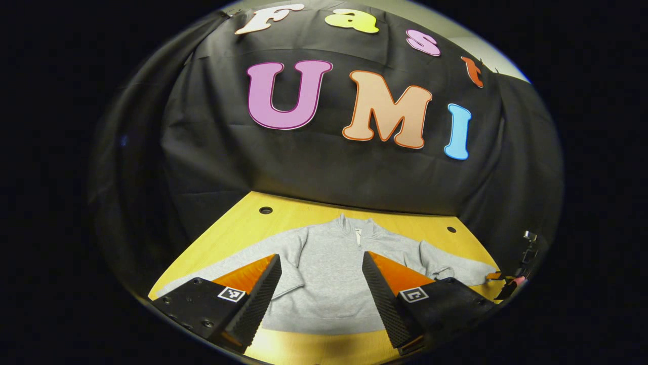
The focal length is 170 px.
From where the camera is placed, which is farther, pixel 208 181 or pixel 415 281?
pixel 208 181

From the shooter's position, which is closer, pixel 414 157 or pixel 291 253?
pixel 291 253

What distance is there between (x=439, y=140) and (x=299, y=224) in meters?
0.642

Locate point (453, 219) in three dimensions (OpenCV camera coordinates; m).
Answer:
(0.670, 0.193, 0.626)

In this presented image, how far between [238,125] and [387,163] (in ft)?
1.924

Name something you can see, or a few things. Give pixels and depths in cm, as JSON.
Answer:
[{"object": "garment", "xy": [329, 274], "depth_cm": 34.8}]

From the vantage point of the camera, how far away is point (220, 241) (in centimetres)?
37.1

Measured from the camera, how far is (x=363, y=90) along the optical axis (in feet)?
1.464

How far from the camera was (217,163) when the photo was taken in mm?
566

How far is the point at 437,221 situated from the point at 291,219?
639mm

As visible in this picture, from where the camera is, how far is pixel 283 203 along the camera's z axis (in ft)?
2.066

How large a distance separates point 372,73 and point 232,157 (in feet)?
2.117

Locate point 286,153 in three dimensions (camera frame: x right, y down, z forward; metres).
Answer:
(-0.135, -0.136, 0.567)

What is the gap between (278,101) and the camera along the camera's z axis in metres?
0.472

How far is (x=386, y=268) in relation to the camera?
0.109 m

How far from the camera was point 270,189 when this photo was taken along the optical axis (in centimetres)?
65.2

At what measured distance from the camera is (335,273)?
351 mm

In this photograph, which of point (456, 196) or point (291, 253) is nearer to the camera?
point (291, 253)
